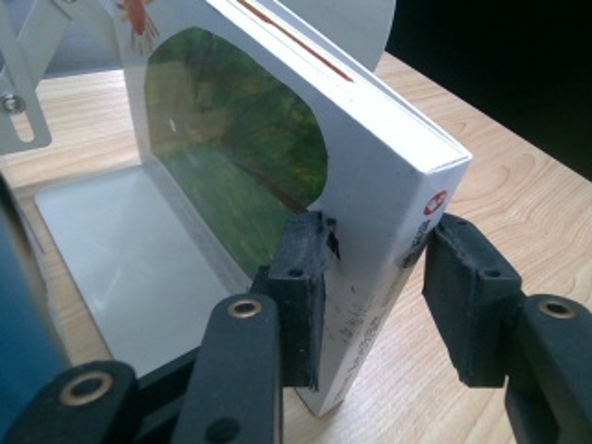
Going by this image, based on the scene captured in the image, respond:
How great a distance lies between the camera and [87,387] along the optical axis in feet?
0.191

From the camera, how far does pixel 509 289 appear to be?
69 mm

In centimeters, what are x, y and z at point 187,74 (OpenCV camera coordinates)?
(-4.0, -5.5, 15.5)

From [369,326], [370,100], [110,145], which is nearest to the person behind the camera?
[370,100]

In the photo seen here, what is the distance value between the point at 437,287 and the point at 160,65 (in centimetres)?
15.1

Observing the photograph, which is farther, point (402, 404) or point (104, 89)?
point (104, 89)

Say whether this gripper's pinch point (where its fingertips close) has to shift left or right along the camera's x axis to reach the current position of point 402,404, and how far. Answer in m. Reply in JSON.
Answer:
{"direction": "right", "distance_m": 0.026}

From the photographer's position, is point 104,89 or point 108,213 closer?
point 108,213

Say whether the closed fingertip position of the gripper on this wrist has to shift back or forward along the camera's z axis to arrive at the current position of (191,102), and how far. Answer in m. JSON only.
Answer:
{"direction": "forward", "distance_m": 0.053}

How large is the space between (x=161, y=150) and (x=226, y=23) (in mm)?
118

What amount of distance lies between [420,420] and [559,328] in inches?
5.08

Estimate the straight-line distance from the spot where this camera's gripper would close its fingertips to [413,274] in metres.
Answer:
0.124

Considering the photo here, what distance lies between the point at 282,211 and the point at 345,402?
0.096 meters

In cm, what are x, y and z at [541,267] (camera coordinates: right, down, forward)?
(15.9, 2.9, 24.5)

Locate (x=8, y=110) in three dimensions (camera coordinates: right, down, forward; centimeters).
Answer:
(-13.4, -5.2, 20.0)

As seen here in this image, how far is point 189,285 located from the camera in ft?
0.648

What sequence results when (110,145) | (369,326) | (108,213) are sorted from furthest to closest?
(110,145)
(108,213)
(369,326)

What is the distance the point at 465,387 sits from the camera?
0.594 feet

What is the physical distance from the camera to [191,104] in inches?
6.52

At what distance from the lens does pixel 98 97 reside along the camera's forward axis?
0.982 ft

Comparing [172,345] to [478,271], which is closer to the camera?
[478,271]

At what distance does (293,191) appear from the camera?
10.9cm

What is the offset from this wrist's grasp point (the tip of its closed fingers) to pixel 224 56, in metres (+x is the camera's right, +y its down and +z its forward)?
(-0.040, -0.055, 0.004)

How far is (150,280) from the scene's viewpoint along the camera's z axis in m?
0.197

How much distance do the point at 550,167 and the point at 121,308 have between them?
1.142 ft

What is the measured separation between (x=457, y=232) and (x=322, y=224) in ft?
0.102

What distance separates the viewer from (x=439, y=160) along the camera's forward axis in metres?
0.074
